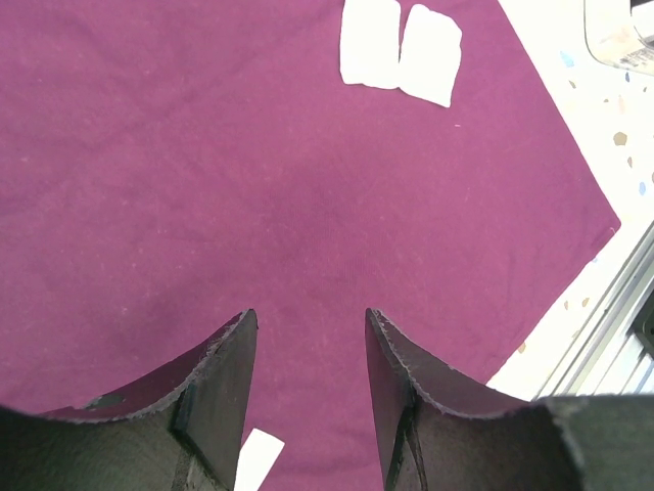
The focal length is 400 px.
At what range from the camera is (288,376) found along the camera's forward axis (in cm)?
27.1

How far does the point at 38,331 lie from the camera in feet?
0.723

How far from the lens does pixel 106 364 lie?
23.2 centimetres

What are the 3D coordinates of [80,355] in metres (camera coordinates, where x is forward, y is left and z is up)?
(0.228, 0.146, -0.061)

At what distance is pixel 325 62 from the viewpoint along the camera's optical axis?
284mm

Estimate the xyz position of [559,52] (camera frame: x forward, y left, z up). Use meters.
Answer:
(0.370, -0.212, 0.184)

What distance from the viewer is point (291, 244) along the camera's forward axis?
0.274 m

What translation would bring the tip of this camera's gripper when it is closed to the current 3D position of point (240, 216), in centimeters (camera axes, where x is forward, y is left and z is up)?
(11.3, 5.3, 4.6)

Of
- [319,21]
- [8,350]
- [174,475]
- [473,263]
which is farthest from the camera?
[473,263]

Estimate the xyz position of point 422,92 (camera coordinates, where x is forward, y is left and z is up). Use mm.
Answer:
(310, -69, 122)

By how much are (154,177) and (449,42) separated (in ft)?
0.817

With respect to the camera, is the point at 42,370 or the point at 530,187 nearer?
the point at 42,370

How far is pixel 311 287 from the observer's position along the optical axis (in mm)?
278

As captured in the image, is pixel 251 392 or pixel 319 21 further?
pixel 319 21

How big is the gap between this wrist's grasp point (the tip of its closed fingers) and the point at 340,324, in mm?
141

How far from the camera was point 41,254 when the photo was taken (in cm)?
22.1

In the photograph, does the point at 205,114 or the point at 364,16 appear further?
the point at 364,16

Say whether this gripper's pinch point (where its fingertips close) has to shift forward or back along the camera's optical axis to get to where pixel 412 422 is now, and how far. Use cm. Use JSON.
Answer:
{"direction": "back", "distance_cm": 7.6}

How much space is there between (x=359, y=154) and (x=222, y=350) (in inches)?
8.60

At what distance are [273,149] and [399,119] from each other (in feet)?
0.337

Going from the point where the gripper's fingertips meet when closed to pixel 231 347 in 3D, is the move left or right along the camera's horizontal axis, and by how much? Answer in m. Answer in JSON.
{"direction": "left", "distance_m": 0.019}

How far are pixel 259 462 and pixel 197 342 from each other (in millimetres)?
91

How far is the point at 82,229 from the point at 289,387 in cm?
16.2

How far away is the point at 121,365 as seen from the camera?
235 mm

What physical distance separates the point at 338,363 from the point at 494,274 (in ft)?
0.504

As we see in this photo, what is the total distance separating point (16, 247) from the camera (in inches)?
8.56

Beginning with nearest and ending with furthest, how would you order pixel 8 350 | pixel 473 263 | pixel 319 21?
pixel 8 350
pixel 319 21
pixel 473 263
